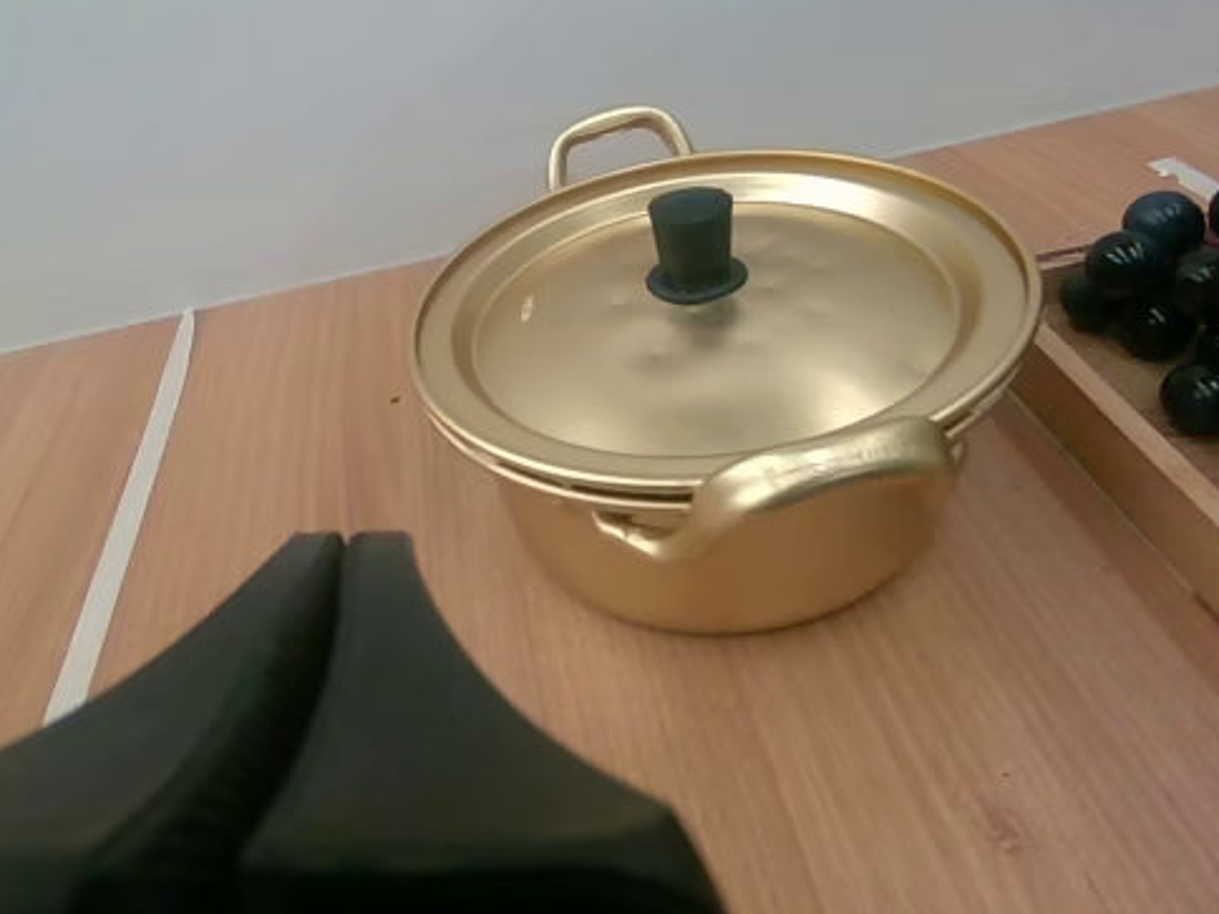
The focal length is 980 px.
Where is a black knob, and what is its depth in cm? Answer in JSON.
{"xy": [693, 270], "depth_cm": 26.8}
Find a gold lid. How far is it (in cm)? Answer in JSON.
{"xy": [885, 303], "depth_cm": 25.9}
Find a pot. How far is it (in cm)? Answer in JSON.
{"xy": [716, 366], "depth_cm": 24.9}
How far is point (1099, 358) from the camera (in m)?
0.316
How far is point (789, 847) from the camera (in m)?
0.219
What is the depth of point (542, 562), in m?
0.293
